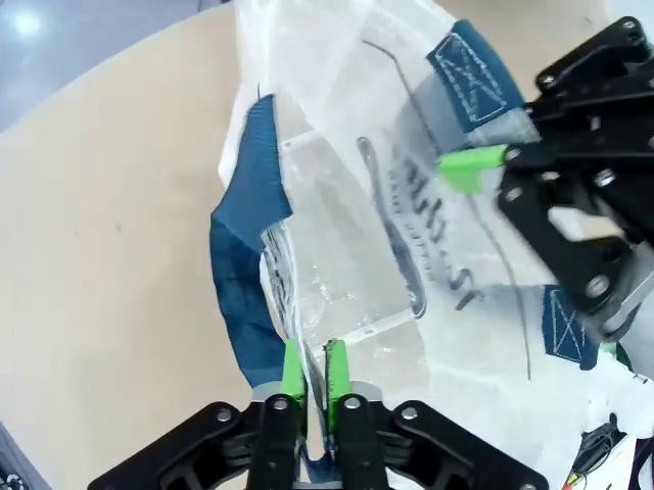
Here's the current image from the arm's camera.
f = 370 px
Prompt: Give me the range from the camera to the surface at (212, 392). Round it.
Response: 41 centimeters

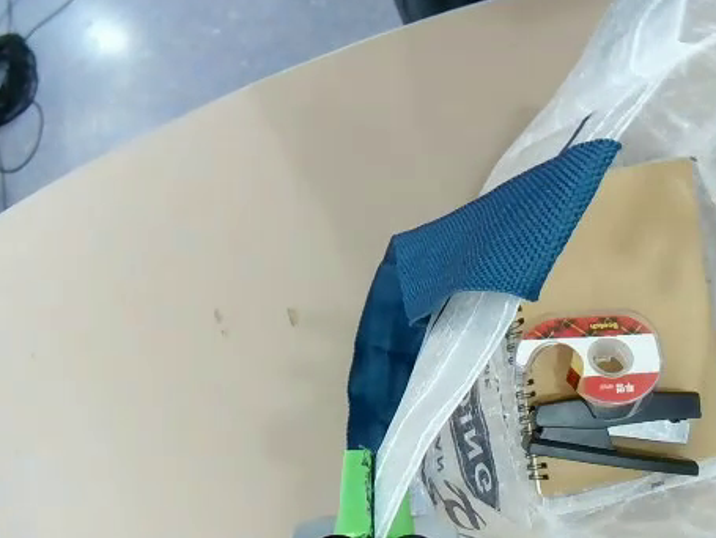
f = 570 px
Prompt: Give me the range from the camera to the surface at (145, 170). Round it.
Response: 45 centimeters

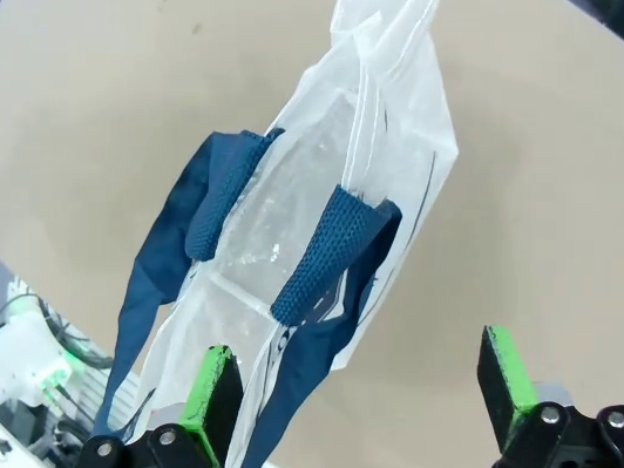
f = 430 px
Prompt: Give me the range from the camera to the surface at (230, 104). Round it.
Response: 40 centimeters

